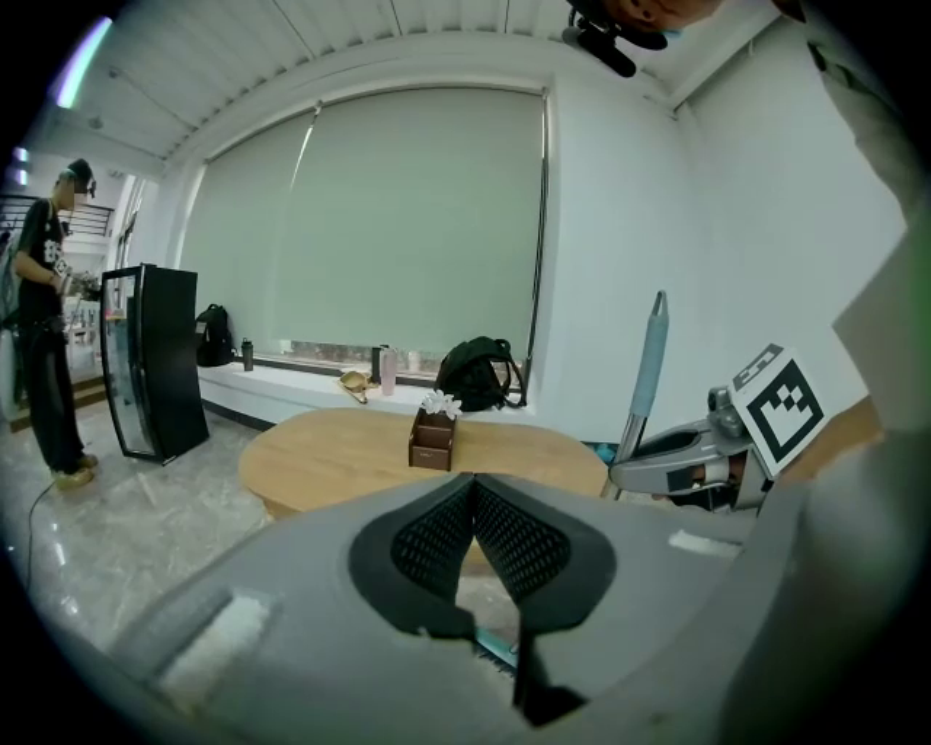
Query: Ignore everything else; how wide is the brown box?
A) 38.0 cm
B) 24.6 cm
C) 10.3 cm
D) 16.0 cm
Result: C) 10.3 cm
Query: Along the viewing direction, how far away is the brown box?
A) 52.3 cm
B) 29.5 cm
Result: A) 52.3 cm
